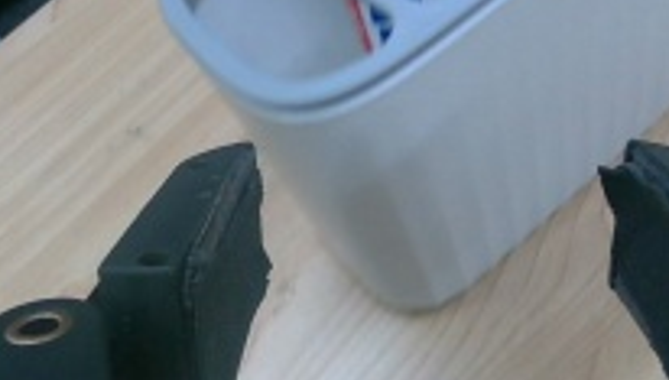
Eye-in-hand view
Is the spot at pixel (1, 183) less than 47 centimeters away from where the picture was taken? Yes
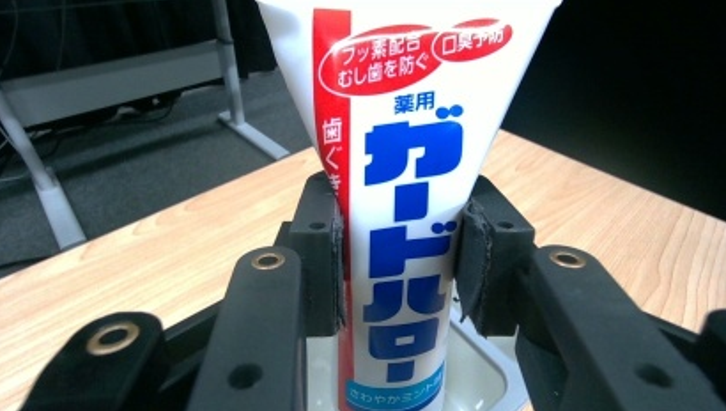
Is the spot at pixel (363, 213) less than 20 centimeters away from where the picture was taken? Yes
